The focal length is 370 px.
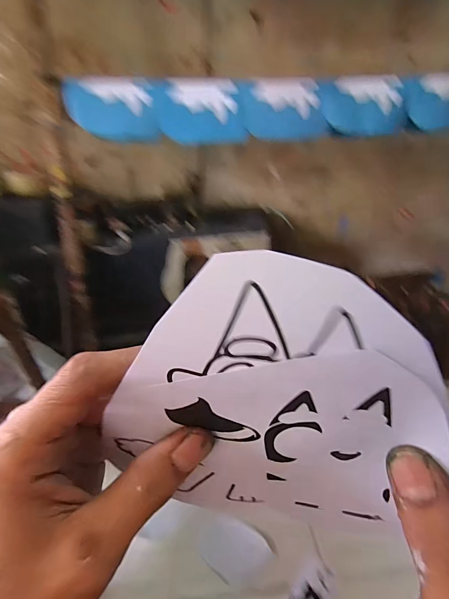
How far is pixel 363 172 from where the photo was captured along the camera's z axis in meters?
1.123

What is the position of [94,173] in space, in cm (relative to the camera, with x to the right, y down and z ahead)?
(-38.8, -37.6, 109.3)

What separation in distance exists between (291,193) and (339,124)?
39.8 centimetres

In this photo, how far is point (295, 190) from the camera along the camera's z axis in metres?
1.191

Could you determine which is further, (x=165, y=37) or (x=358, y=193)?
(x=358, y=193)

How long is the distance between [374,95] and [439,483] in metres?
0.865

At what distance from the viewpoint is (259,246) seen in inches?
35.52

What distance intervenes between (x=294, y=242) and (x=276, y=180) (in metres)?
0.215

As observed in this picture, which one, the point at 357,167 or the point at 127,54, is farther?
the point at 357,167

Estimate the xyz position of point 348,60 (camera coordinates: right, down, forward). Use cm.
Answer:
(33.9, -65.0, 99.6)

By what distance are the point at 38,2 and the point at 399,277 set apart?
125.6 centimetres

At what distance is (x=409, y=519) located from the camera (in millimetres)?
139

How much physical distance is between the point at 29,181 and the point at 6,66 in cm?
28.9

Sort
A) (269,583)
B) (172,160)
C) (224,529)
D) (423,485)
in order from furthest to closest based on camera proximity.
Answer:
(172,160) > (224,529) > (269,583) > (423,485)

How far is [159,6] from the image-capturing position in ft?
2.937

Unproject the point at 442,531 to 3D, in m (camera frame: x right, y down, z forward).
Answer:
(0.079, 0.084, 0.132)

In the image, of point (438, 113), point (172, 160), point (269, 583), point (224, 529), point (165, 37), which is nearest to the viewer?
point (269, 583)

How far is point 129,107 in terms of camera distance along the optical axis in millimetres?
765

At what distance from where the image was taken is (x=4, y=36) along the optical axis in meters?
0.902

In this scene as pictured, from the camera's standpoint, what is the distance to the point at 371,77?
0.794 meters

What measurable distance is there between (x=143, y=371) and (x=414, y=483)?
0.111 meters

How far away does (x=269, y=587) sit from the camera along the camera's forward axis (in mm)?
635

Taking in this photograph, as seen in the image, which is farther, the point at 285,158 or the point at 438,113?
the point at 285,158
